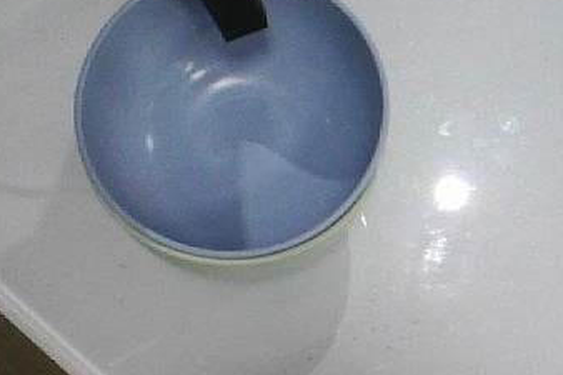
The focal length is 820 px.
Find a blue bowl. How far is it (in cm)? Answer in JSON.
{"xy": [229, 152], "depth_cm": 40.9}
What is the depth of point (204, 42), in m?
0.397
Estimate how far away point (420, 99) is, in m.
0.458
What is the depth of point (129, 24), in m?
0.369
